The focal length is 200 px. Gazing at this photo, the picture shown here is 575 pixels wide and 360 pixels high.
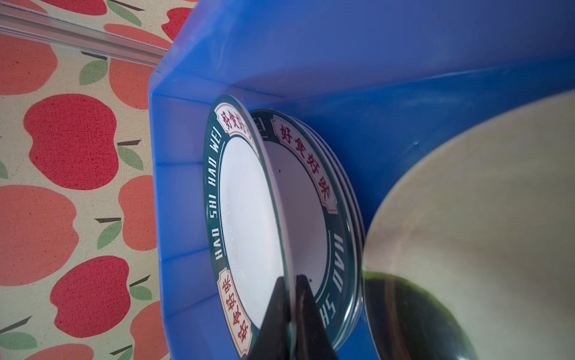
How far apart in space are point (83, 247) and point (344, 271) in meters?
0.610

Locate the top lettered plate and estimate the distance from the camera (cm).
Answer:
[246, 224], 15.8 cm

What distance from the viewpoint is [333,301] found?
0.118 metres

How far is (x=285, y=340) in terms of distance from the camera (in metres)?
0.061

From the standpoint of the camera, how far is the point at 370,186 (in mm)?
127

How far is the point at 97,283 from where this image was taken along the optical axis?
47.7cm

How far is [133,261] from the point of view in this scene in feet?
1.700

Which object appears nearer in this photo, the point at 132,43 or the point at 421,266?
the point at 421,266

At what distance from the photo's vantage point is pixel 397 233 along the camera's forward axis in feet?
0.299

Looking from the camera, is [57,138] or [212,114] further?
[57,138]

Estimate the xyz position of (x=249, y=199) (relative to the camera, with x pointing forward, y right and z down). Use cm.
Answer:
(14.7, -3.0, 1.9)

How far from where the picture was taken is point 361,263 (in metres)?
0.105

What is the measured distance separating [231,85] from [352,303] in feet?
0.474

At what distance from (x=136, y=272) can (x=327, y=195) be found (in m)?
0.637

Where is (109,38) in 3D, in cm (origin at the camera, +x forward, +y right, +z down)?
(40.6, -36.8, -25.3)

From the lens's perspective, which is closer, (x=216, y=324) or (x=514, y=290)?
(x=514, y=290)

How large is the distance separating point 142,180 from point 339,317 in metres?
0.565

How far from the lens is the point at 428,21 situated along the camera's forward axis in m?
0.057
